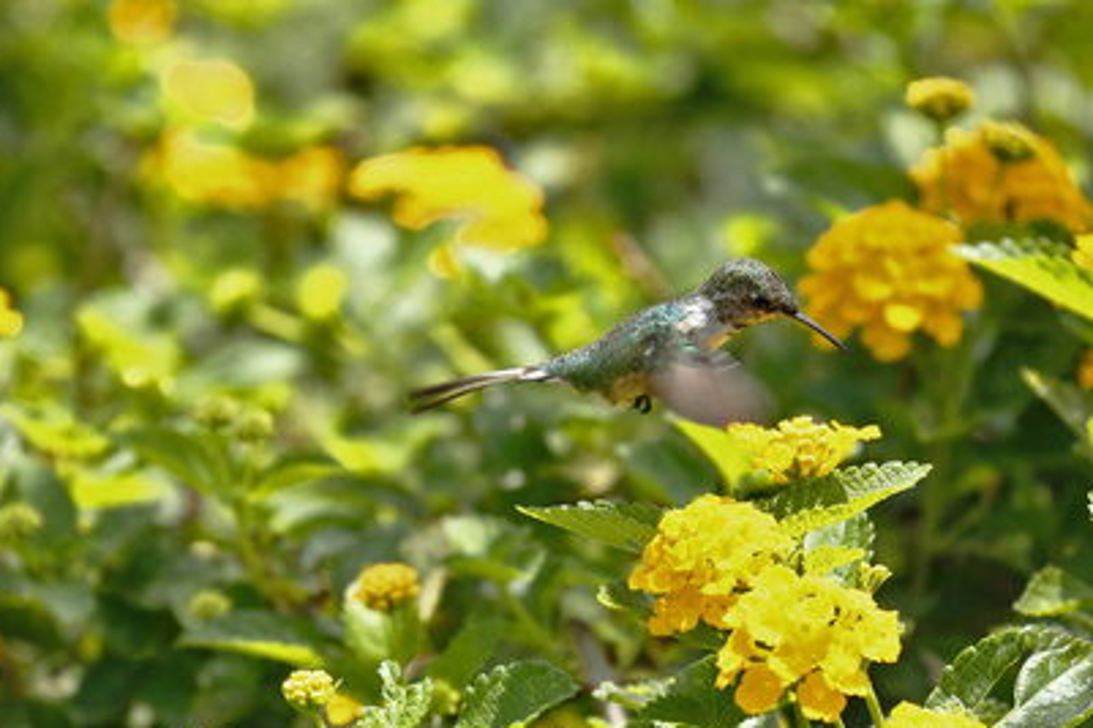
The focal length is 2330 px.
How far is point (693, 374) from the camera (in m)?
0.467
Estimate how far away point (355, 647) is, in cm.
49.3
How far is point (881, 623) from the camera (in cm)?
41.1
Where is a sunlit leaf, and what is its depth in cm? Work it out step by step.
Pixel: (603, 522)
Opposite edges: (519, 508), (658, 527)
Size in pixels = sqrt((658 - 519)**2 + (527 - 508)**2) = 140 px
Real size ~ 2.6 cm
Depth = focal length * real size / size in pixels = 2330 * 2.6 / 140 = 43.3 cm
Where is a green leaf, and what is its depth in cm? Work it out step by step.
Pixel: (840, 494)
Opposite edges: (772, 513), (930, 467)
Size in pixels = sqrt((930 - 772)**2 + (513 - 467)**2) = 165 px
Real size ~ 3.0 cm
Depth = focal length * real size / size in pixels = 2330 * 3.0 / 165 = 42.4 cm
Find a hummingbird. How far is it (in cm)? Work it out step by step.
Pixel: (666, 353)
Opposite edges: (415, 413), (819, 325)
Size in pixels = sqrt((819 - 415)**2 + (413 - 325)**2) = 413 px
Real size ~ 8.6 cm
Depth = focal length * real size / size in pixels = 2330 * 8.6 / 413 = 48.5 cm
